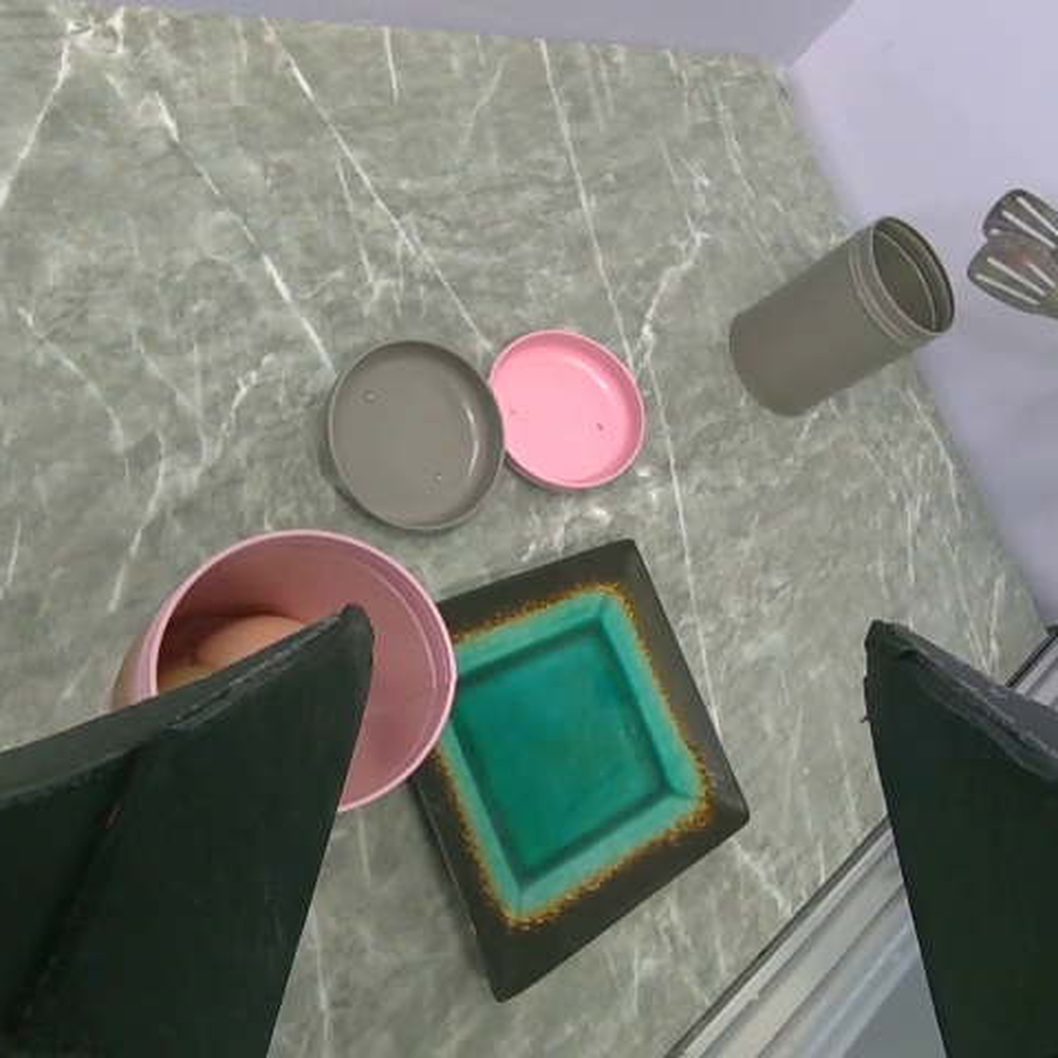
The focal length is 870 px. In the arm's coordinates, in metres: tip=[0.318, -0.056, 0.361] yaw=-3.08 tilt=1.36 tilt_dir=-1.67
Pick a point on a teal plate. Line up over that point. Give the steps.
Teal plate: pixel (576, 783)
Spot straight below the gripper: (213, 811)
Offset right in the image ~ 0.195 m
Offset up in the image ~ 0.031 m
Image right, in the arm's axes = (cos(yaw), sin(yaw)) = (cos(-3.08), sin(-3.08)) = (-0.998, -0.062)
Image up, in the arm's axes = (-sin(yaw), cos(yaw)) = (0.062, -0.998)
Move = offset right * image right + offset up * image up = 0.195 * (-0.998, -0.062) + 0.031 * (0.062, -0.998) = (-0.193, -0.043) m
Target = tip + move = (0.318, -0.056) + (-0.193, -0.043) = (0.125, -0.099) m
Length of the move = sqrt((-0.193)**2 + (-0.043)**2) = 0.198 m
Lined up already (within 0.02 m)? 0.198 >= 0.02, so no
